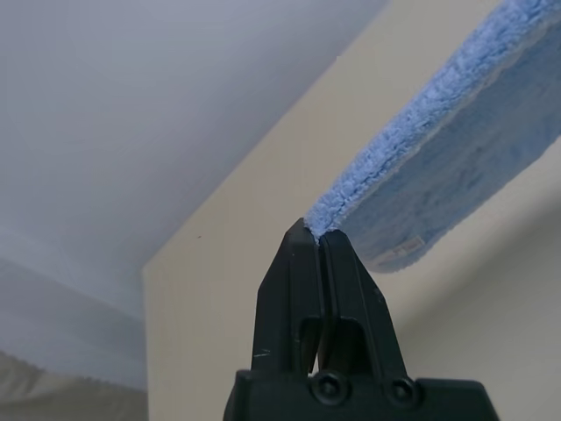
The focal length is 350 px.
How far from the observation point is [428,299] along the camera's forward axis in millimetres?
347

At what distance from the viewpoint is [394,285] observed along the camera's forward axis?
376mm

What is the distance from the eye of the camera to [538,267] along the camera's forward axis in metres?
0.301

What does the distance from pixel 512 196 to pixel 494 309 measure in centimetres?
11.9

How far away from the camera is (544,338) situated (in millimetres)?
275

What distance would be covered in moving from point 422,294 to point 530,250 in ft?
0.342

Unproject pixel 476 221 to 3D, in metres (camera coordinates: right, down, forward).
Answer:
(0.202, 0.008, 0.353)

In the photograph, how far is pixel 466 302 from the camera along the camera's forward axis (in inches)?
12.76

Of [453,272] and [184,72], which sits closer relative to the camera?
[453,272]

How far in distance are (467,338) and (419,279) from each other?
2.88 inches

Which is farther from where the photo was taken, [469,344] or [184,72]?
[184,72]

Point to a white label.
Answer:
[408,250]

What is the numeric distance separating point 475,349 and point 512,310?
0.047 metres

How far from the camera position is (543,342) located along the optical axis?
10.78 inches

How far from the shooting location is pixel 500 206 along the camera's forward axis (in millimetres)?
348

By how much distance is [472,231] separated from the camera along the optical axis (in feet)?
1.161

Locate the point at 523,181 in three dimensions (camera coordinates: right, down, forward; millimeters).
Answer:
(243, -31, 341)
